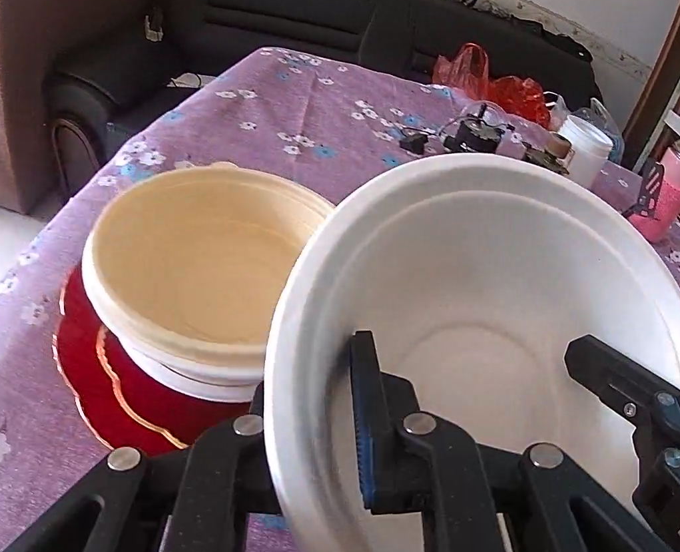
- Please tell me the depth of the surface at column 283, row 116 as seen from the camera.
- 49.7 cm.
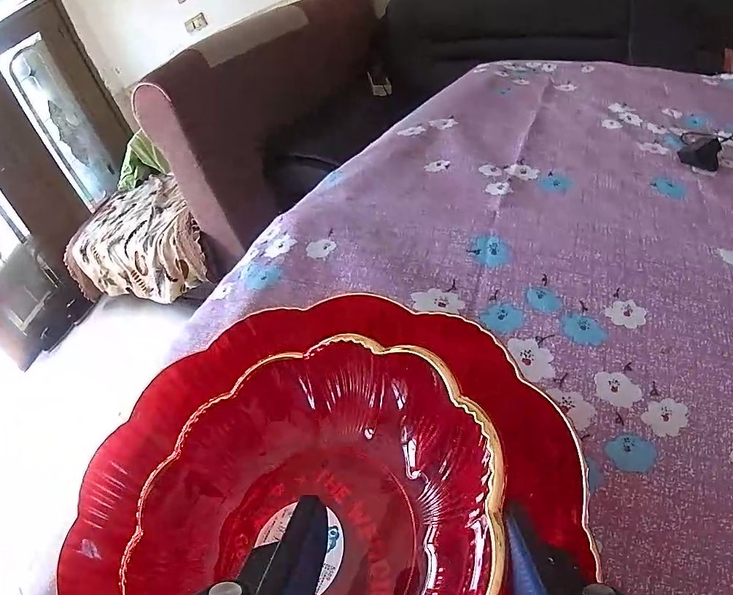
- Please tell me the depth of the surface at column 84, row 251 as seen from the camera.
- 200.9 cm.
